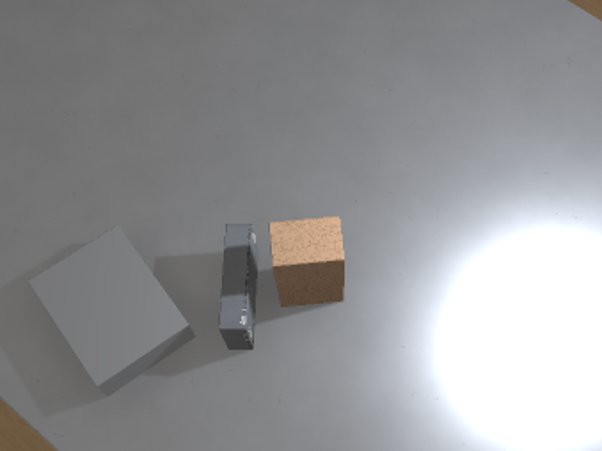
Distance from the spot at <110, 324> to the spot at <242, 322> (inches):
5.4
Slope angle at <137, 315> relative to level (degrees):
0
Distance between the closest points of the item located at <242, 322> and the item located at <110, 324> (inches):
1.4
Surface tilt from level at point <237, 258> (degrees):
0
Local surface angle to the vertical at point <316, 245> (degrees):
90
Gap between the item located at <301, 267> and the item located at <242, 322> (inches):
0.9
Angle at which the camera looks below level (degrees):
64
